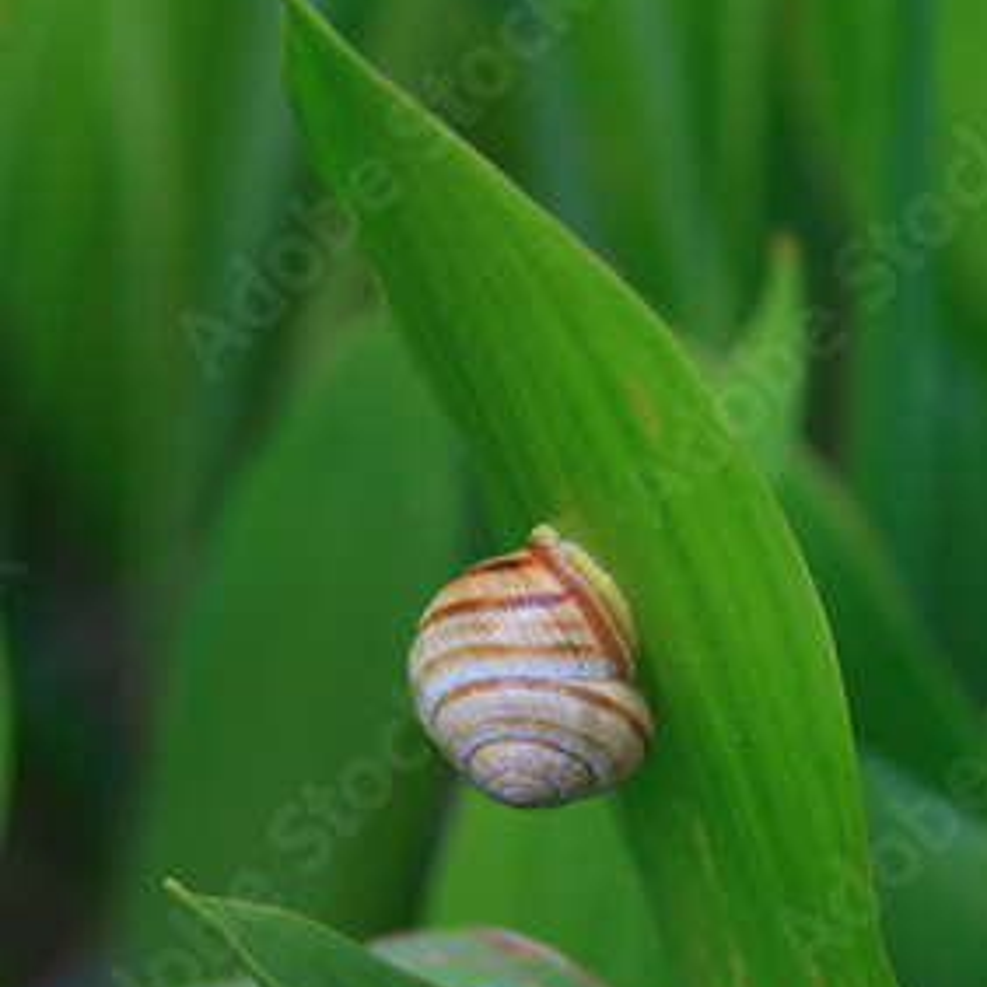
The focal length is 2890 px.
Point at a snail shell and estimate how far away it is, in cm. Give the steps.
Location: (533, 677)
Opposite edges: (505, 554), (558, 803)
Span in pixels = √((558 - 505)² + (803 - 554)²) = 255 px
Physical span ≈ 2.1 cm
Depth = focal length · physical span / span in pixels = 2890 · 2.1 / 255 = 23.8 cm
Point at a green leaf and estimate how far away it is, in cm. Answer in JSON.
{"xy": [705, 680], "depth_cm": 21.9}
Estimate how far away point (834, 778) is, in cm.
21.2
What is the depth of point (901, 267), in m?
0.30
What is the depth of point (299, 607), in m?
0.30
